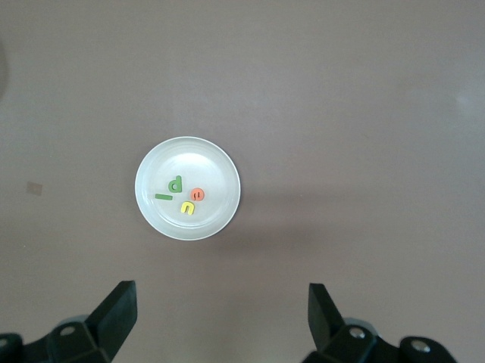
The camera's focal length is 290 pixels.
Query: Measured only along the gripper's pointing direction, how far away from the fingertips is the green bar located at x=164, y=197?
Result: About 41.0 centimetres.
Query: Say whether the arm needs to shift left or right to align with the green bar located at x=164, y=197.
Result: Left.
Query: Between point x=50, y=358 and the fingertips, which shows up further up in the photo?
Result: The fingertips.
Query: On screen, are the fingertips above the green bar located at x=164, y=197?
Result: No.
